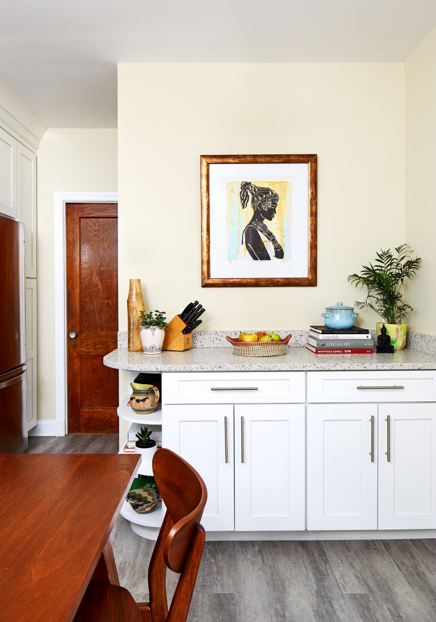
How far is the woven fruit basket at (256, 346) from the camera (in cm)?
233.4
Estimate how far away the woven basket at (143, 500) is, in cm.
229.3
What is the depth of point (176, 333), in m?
2.566
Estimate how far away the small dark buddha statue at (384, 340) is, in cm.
248.4
